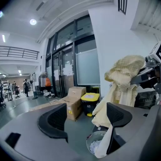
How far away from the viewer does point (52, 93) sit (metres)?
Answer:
2.519 metres
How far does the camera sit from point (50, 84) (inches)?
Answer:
88.5 inches
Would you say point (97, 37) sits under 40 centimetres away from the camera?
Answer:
No
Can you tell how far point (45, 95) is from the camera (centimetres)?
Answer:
232.3 centimetres
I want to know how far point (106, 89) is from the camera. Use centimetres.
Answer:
104.7 centimetres
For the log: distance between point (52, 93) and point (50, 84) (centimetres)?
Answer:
60.2 centimetres
